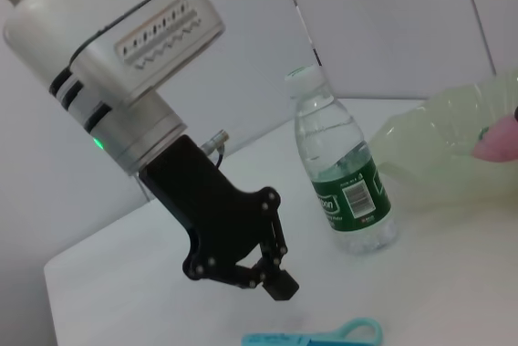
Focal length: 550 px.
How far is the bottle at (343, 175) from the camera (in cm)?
50.5
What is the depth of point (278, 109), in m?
1.042
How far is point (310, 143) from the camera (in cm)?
48.7
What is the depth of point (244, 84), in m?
1.008
